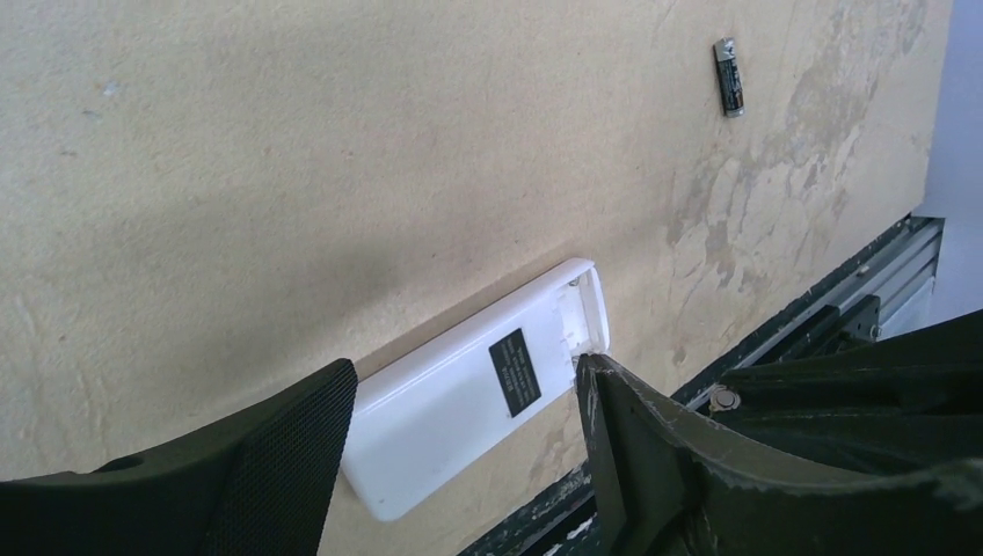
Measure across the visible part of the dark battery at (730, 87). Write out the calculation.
Actual size ≈ 4.2 cm
Edges: (722, 40), (736, 116)
Size in pixels = √((736 - 722)² + (116 - 40)²) = 77 px
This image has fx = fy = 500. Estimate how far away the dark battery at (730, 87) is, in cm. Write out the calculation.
Depth = focal length × actual size / size in pixels = 500 × 4.2 / 77 = 27.3 cm
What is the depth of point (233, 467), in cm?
7.8
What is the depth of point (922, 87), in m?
0.470
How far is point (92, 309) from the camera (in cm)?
13.2
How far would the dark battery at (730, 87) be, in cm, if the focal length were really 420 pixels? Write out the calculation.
Depth = focal length × actual size / size in pixels = 420 × 4.2 / 77 = 22.9 cm
